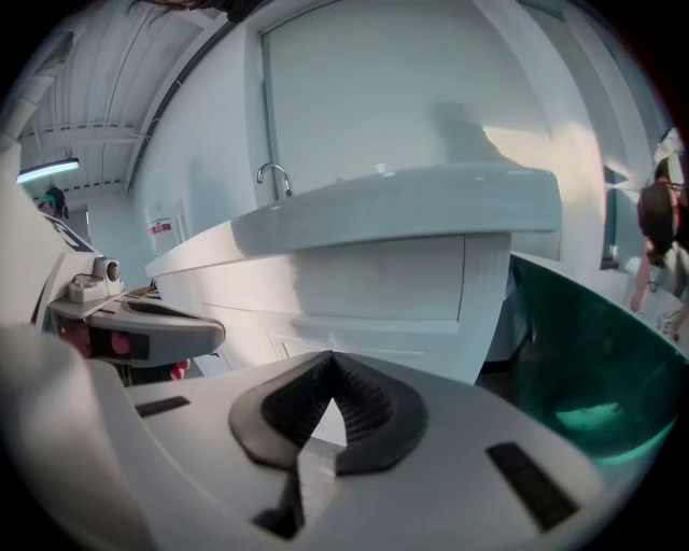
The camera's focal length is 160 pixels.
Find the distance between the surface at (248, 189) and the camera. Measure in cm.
About 67.0 cm.

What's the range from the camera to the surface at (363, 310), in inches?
About 7.5 in.

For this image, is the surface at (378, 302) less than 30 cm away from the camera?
Yes.

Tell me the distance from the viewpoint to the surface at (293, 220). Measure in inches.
About 5.4 in.

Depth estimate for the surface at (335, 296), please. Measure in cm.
About 19.5 cm.

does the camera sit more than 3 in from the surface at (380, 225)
Yes.

